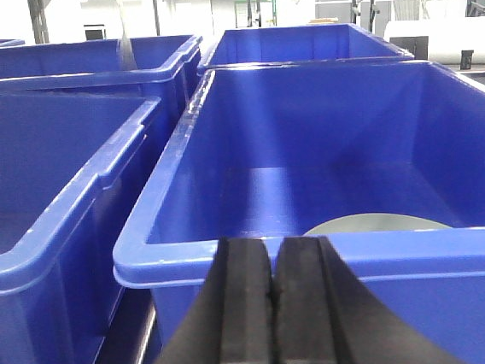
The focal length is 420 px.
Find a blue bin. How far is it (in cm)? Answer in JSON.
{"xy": [340, 42], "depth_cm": 103.8}
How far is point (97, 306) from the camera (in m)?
0.331
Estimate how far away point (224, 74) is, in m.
0.623
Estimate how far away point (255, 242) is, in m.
0.107
